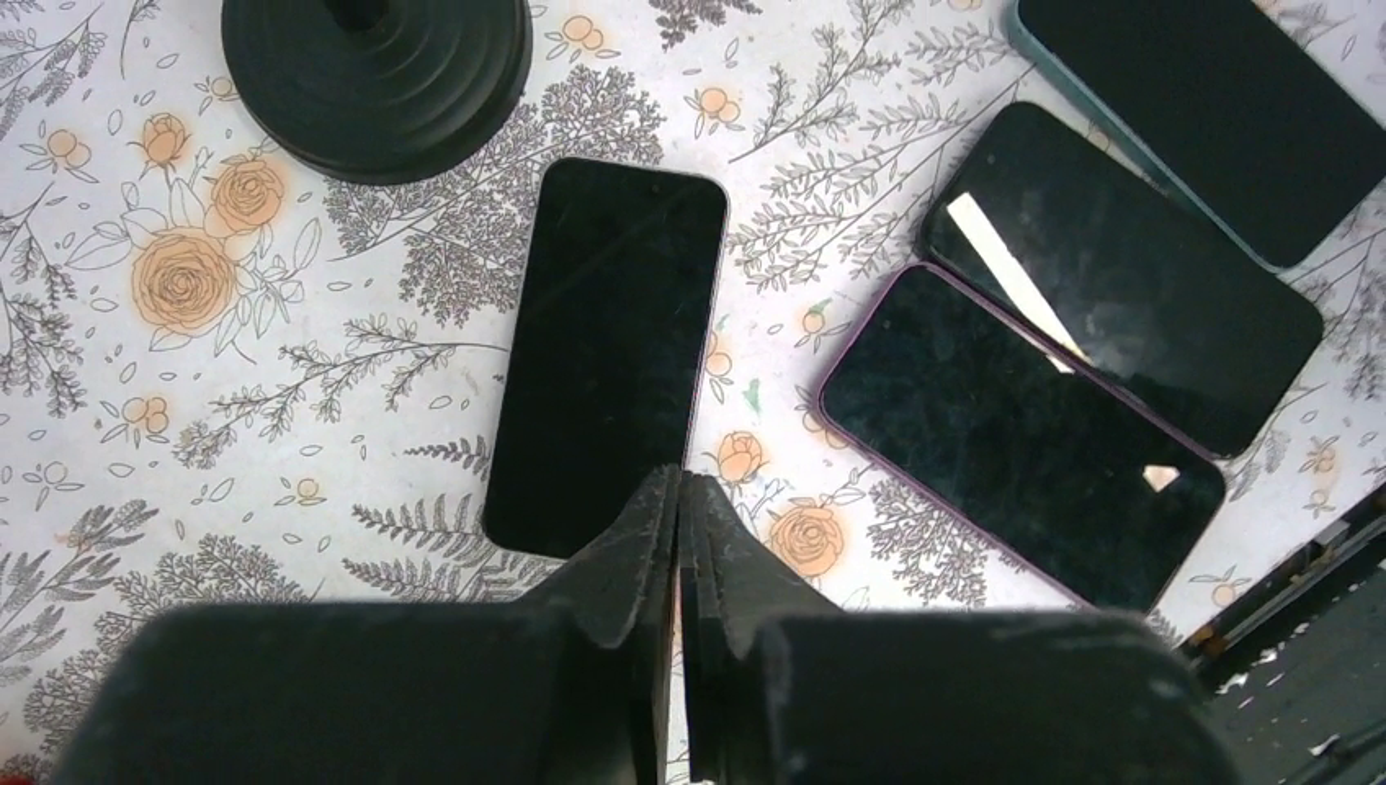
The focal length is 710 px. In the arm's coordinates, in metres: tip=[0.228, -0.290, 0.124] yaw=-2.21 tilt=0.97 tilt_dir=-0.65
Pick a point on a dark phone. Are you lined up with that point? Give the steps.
Dark phone: pixel (970, 404)
Going straight down, the gripper lands at: (683, 478)
Offset right in the image ~ 0.103 m
Offset up in the image ~ 0.027 m
Image right, in the arm's axes = (cos(yaw), sin(yaw)) = (cos(-2.21), sin(-2.21)) = (-0.597, -0.803)
Image up, in the arm's axes = (-sin(yaw), cos(yaw)) = (0.803, -0.597)
Move = offset right * image right + offset up * image up = 0.103 * (-0.597, -0.803) + 0.027 * (0.803, -0.597) = (-0.040, -0.099) m
Goal = tip + move = (0.228, -0.290) + (-0.040, -0.099) = (0.188, -0.389) m
Length of the move = sqrt((-0.040)**2 + (-0.099)**2) = 0.107 m
Lined up (within 0.02 m)? 0.107 >= 0.02, so no
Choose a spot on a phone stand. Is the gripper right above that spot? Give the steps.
Phone stand: pixel (378, 80)
Going straight down, the gripper lands at: (683, 478)
Offset right in the image ~ -0.113 m
Offset up in the image ~ 0.143 m
Image right, in the arm's axes = (cos(yaw), sin(yaw)) = (cos(-2.21), sin(-2.21)) = (-0.597, -0.803)
Image up, in the arm's axes = (-sin(yaw), cos(yaw)) = (0.803, -0.597)
Move = offset right * image right + offset up * image up = -0.113 * (-0.597, -0.803) + 0.143 * (0.803, -0.597) = (0.182, 0.005) m
Goal = tip + move = (0.228, -0.290) + (0.182, 0.005) = (0.410, -0.285) m
Length of the move = sqrt(0.182**2 + 0.005**2) = 0.182 m
Lined up (within 0.02 m)? 0.182 >= 0.02, so no
